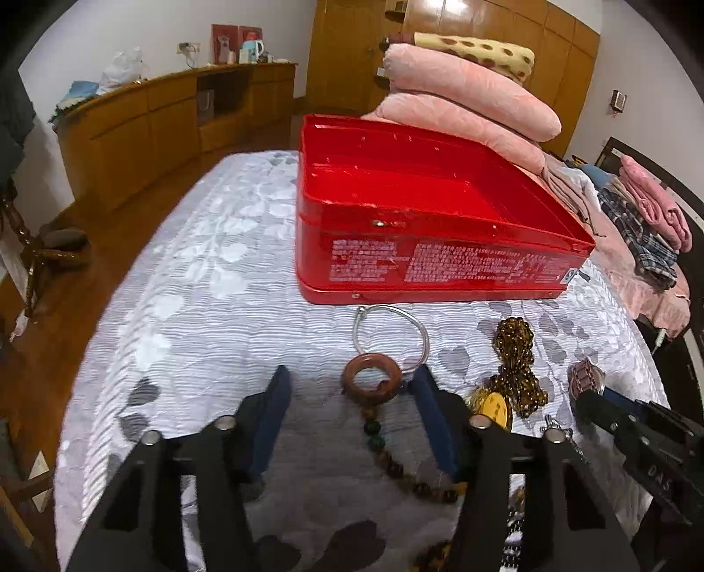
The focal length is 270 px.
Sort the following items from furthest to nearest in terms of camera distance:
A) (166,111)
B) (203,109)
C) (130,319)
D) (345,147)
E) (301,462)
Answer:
(203,109)
(166,111)
(345,147)
(130,319)
(301,462)

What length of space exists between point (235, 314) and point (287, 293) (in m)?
0.035

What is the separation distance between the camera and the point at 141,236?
2.861 feet

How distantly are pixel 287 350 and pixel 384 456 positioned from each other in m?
0.073

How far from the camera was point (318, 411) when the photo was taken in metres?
0.121

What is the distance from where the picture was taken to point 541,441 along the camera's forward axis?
2.33 inches

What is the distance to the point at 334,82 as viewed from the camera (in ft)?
9.152

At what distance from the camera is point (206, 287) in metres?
0.158

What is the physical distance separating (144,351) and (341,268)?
0.126m

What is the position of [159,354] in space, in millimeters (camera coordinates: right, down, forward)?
(-109, 31, 122)

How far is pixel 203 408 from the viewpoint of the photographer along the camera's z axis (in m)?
0.110

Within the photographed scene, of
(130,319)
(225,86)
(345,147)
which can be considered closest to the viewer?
(130,319)

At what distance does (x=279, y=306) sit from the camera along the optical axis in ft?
0.518

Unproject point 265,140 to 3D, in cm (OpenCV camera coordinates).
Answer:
(-64.1, -118.0, 168.6)

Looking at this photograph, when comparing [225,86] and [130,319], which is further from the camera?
[225,86]

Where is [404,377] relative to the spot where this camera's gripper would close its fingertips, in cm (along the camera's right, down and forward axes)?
(2.8, 0.7, 0.8)

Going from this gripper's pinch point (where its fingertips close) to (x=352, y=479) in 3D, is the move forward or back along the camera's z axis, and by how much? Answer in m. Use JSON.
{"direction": "back", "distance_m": 0.030}

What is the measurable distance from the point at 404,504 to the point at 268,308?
5.08 inches

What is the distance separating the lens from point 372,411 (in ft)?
0.397

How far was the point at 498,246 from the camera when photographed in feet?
0.476

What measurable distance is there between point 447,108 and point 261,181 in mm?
765

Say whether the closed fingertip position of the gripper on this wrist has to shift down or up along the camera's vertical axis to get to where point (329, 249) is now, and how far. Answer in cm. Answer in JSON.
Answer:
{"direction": "up", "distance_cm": 6.0}

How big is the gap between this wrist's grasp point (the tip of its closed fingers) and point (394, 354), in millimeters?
31

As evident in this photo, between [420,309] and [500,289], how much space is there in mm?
66

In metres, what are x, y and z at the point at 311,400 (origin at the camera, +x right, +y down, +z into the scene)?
(-0.020, 0.049, 0.124)

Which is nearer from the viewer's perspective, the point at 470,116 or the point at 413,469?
the point at 413,469

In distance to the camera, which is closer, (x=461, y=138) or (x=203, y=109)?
(x=461, y=138)
